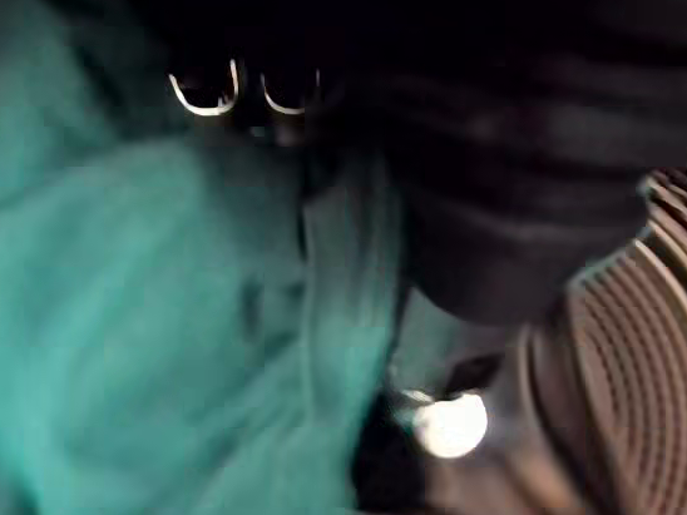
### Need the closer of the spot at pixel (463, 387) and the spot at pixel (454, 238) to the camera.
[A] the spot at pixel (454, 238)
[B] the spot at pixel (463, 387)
A

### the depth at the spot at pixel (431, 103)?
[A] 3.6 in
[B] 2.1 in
B

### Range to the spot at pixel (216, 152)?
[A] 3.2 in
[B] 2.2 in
A

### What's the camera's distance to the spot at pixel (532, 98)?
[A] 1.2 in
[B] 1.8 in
B

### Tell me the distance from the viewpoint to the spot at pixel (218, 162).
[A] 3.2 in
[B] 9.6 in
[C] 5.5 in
A

